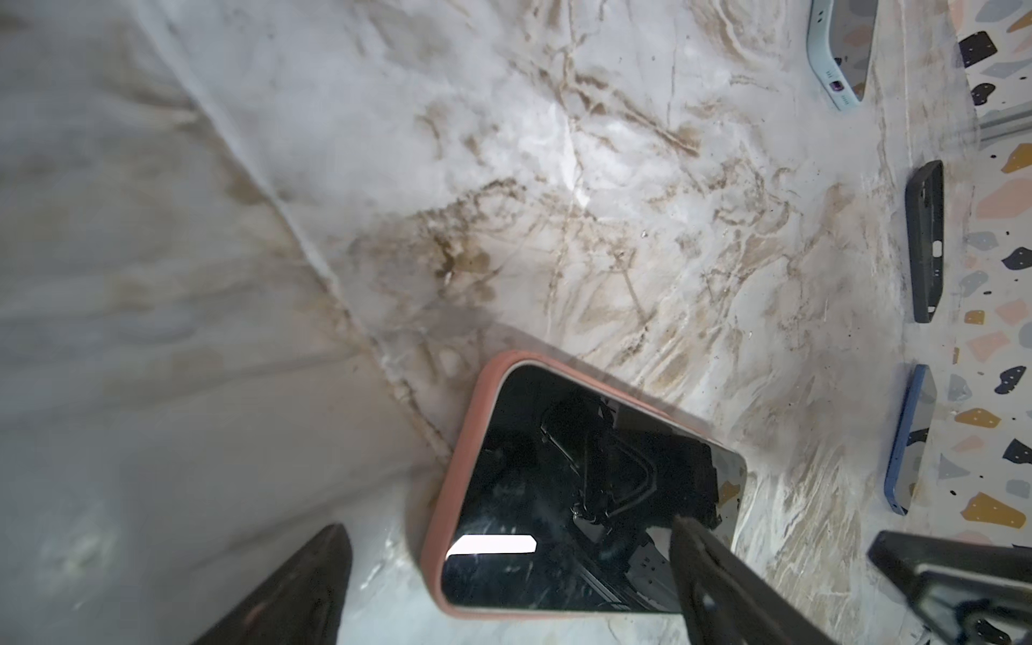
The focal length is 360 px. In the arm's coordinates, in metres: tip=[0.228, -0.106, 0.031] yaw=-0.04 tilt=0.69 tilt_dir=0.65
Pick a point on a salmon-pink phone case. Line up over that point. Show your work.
Salmon-pink phone case: at (458, 474)
Where the gripper would land: (480, 524)
Error right in the picture ~ -0.006 m
Error up in the picture ~ 0.014 m
Picture right, in the arm's axes = (cos(yaw), sin(yaw)) = (cos(-0.04), sin(-0.04)) = (0.999, -0.040)
Picture up, in the arm's axes = (-sin(yaw), cos(yaw)) = (0.040, 0.999)
Move = error right * picture right + error up * picture up = -0.006 * (0.999, -0.040) + 0.014 * (0.040, 0.999) = (-0.005, 0.014) m
New position = tip + move = (0.228, -0.106) + (-0.005, 0.014) = (0.223, -0.092) m
Length of the move = sqrt((-0.005)**2 + 0.014**2) = 0.015 m
Lined up to begin with (within 0.02 m)? 0.015 < 0.02, so yes
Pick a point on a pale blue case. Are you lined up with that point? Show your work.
Pale blue case: at (837, 50)
Where the gripper would land: (480, 524)
Error right in the picture ~ 0.249 m
Error up in the picture ~ 0.210 m
Picture right, in the arm's axes = (cos(yaw), sin(yaw)) = (cos(-0.04), sin(-0.04)) = (0.999, -0.040)
Picture up, in the arm's axes = (-sin(yaw), cos(yaw)) = (0.040, 0.999)
Move = error right * picture right + error up * picture up = 0.249 * (0.999, -0.040) + 0.210 * (0.040, 0.999) = (0.257, 0.200) m
New position = tip + move = (0.228, -0.106) + (0.257, 0.200) = (0.485, 0.094) m
Length of the move = sqrt(0.257**2 + 0.200**2) = 0.326 m
Lined up (within 0.02 m)? 0.326 >= 0.02, so no
